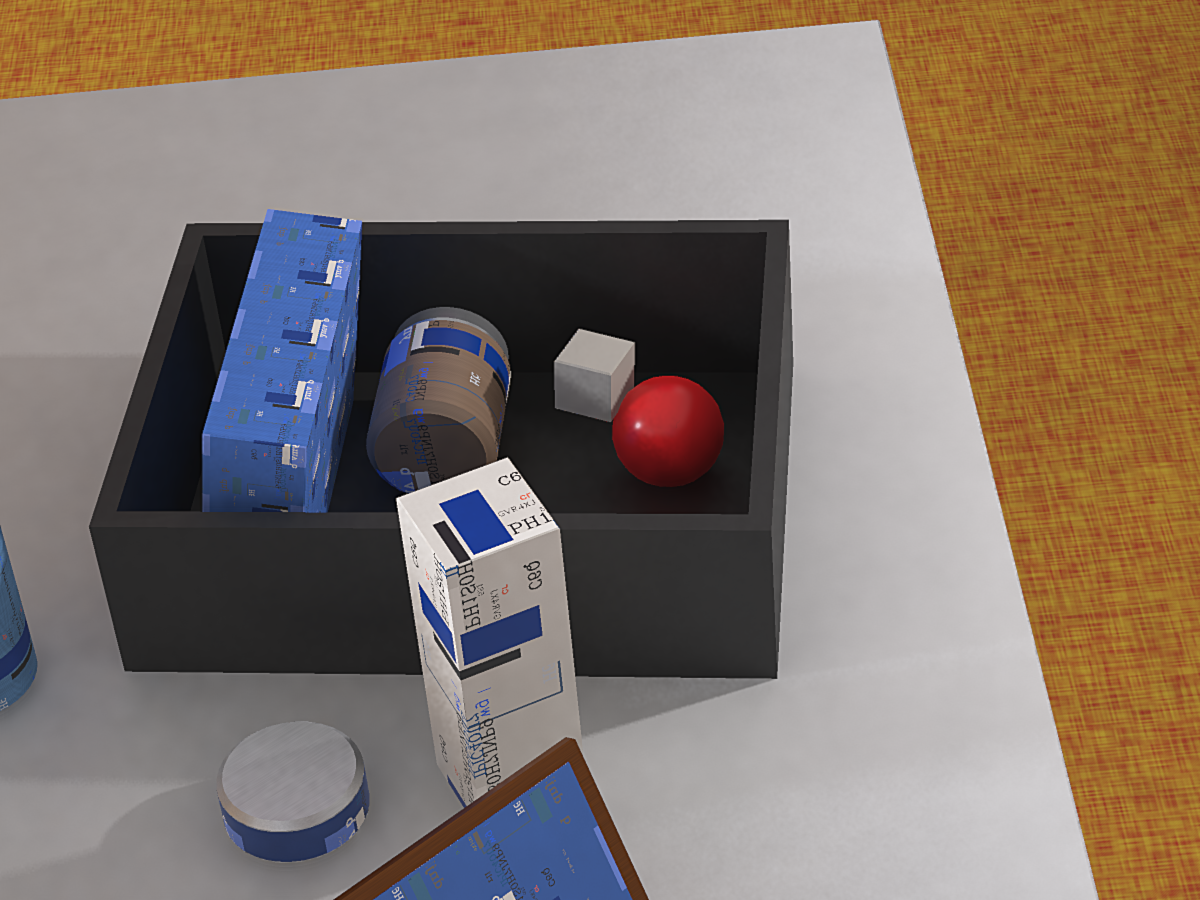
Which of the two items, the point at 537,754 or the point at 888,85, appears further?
the point at 888,85

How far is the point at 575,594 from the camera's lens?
168.5 centimetres

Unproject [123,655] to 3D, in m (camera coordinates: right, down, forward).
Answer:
(-0.291, 0.125, 1.751)

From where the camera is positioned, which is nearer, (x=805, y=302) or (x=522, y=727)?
(x=522, y=727)

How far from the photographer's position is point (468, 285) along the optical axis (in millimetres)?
1905

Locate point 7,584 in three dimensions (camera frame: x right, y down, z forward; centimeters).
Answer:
(-35.1, 8.0, 170.0)

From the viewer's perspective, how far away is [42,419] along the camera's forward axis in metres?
1.952

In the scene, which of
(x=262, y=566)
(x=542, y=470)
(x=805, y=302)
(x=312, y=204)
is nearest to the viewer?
(x=262, y=566)

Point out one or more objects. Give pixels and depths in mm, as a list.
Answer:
- can (293, 792): 1626 mm

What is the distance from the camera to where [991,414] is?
3.238 m

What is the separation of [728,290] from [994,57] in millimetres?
1990

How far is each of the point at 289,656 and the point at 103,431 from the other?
0.283 m

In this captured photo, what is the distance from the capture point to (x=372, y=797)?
166.7 cm

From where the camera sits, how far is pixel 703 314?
75.00 inches

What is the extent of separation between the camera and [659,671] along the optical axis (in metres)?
1.722

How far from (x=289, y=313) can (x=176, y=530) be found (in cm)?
16.5

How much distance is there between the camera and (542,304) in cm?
191.1

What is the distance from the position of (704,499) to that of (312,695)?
0.288 m
